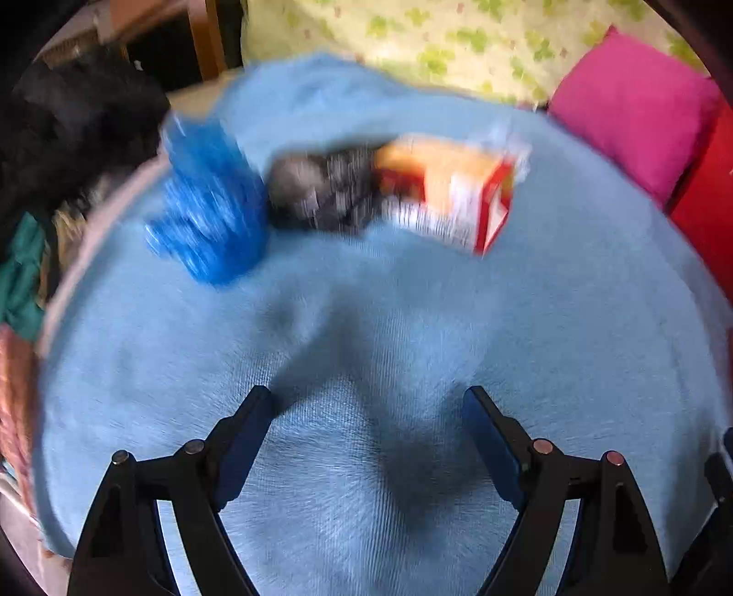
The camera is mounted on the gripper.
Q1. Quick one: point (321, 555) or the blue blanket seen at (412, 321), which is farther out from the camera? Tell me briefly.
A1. The blue blanket seen at (412, 321), by depth.

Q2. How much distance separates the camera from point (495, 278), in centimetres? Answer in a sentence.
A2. Point (495, 278) sits about 14.8 cm away.

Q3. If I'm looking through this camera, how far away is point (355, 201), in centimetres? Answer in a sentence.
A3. Point (355, 201) sits about 15.9 cm away.

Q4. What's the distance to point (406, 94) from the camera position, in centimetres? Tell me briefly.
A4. Estimated at 38.7 cm.

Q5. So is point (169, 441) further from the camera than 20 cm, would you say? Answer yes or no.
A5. No

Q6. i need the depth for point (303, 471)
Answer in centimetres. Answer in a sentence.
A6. It's roughly 9.8 cm from the lens.

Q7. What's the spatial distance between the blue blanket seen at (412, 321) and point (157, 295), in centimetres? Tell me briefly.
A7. Just about 16.4 cm.

